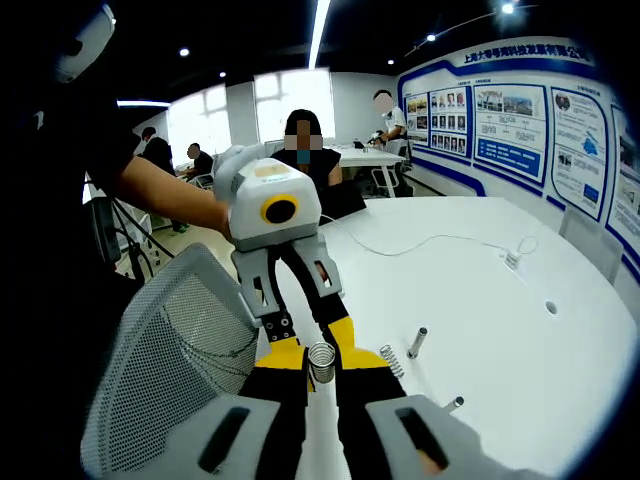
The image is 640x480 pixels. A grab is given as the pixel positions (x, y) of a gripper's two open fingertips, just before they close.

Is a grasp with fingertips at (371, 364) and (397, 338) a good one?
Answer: No

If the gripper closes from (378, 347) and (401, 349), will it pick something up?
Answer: No

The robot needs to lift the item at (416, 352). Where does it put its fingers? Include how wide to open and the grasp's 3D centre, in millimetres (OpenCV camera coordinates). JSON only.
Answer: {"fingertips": [[402, 337], [432, 351]], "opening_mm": 47, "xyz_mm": [123, 128, 237]}

